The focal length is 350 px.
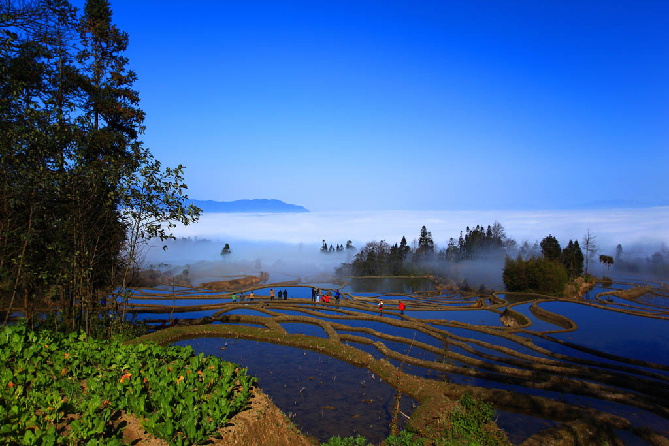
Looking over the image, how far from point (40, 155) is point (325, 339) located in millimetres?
19260

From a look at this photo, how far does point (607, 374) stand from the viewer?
21156 mm

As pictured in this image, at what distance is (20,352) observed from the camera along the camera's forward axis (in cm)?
871

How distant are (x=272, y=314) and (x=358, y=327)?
31.5 ft

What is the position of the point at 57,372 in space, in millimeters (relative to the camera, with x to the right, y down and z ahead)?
(-6575, 3547, 8266)

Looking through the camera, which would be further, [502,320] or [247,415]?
[502,320]

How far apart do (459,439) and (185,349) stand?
33.4 feet

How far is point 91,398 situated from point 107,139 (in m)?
17.6

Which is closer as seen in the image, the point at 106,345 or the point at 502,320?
the point at 106,345

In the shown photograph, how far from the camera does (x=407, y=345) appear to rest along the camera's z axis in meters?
26.7

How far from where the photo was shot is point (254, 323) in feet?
103

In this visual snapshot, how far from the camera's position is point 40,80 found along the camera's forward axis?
1570cm

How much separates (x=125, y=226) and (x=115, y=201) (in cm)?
173

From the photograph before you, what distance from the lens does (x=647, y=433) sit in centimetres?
1419

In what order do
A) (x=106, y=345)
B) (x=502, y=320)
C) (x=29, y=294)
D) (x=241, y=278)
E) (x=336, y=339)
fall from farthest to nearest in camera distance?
(x=241, y=278), (x=502, y=320), (x=336, y=339), (x=29, y=294), (x=106, y=345)

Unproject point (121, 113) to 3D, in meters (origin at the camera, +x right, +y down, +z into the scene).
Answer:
(-13.55, -6.99, 22.22)

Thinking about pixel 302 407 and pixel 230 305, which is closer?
pixel 302 407

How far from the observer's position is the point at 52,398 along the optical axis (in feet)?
21.3

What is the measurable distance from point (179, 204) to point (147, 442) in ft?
39.5

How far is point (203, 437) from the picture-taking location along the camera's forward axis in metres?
6.95

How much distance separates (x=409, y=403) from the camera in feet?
53.8

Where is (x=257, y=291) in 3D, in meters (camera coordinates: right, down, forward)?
(-12.41, 11.09, 56.34)

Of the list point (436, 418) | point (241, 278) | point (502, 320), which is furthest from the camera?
point (241, 278)
